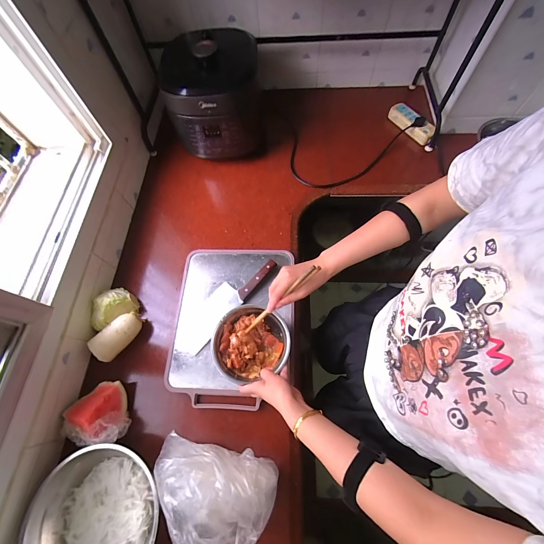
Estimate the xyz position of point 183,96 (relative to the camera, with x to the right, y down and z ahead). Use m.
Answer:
(-0.214, -0.428, 0.644)

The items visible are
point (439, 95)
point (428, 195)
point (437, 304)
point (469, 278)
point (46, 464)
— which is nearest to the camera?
point (469, 278)

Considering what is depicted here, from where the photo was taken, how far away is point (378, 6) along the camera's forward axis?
82.3cm

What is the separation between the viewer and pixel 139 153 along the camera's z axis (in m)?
0.795

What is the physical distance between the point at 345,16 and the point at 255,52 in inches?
14.28

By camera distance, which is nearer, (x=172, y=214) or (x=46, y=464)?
(x=46, y=464)

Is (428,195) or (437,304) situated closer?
(437,304)

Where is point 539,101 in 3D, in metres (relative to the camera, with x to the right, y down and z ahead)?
(0.780, -0.498, 0.764)

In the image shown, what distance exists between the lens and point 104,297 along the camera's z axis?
612 millimetres

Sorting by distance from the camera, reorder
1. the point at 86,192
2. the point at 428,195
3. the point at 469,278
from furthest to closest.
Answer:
1. the point at 86,192
2. the point at 428,195
3. the point at 469,278

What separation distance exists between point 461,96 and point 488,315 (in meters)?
0.870

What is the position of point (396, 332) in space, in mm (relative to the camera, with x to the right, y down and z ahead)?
(160, 78, 339)

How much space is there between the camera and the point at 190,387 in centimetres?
57.6

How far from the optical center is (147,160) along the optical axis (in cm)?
83.5

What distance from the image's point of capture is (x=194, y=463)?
0.422 metres

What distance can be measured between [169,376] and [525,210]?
632 millimetres

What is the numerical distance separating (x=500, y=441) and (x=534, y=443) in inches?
0.90

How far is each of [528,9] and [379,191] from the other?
48.4 cm

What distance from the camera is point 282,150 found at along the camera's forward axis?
866mm

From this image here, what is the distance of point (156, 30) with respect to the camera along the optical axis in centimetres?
81.4

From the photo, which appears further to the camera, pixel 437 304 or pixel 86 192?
pixel 86 192

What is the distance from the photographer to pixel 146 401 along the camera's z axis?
0.587 meters

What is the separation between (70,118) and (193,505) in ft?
2.807
